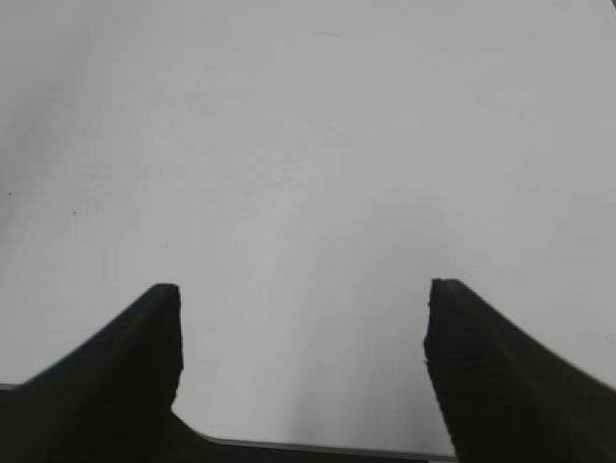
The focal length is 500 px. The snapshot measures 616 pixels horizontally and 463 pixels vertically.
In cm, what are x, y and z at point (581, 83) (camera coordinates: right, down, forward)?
(28.3, -15.4, 51.7)

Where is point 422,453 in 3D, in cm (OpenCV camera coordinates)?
(7.3, 14.2, 32.8)

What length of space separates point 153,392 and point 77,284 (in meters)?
0.332

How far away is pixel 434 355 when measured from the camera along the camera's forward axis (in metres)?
0.117

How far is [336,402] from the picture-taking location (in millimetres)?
346

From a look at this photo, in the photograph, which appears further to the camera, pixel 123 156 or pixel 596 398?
pixel 123 156

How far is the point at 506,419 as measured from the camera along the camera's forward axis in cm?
8.1

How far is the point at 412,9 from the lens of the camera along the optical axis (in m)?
0.592

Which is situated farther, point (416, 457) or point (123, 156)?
point (123, 156)

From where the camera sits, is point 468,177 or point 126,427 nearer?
point 126,427

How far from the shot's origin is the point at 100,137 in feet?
1.593

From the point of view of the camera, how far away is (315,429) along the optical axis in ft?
1.104

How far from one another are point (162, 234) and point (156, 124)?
0.133 metres

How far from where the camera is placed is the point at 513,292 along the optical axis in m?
0.388

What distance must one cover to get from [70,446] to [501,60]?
0.569 meters

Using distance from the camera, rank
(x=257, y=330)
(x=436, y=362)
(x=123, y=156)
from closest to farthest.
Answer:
1. (x=436, y=362)
2. (x=257, y=330)
3. (x=123, y=156)

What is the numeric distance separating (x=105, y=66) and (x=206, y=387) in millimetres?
375

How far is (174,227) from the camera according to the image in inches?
16.79

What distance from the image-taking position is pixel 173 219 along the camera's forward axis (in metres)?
0.431

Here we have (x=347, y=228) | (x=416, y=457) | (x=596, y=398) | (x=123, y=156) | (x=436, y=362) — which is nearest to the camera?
(x=596, y=398)

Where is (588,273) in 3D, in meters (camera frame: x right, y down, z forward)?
(0.220, 0.033, 0.396)

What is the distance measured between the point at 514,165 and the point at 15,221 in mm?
442

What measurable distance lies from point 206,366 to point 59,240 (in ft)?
0.564
